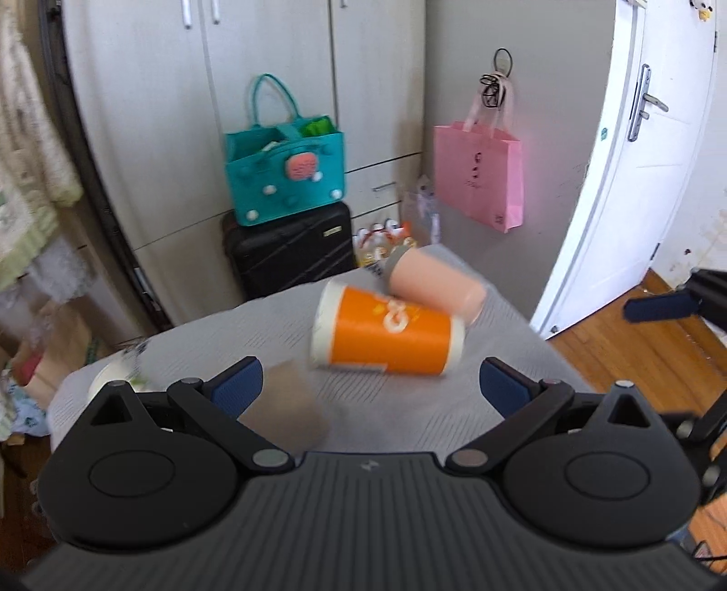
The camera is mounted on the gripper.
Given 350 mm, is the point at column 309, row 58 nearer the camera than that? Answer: No
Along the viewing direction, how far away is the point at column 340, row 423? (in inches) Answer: About 11.7 in
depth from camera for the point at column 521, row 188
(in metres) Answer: About 0.828 m
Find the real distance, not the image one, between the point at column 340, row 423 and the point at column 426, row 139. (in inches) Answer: About 42.8 in
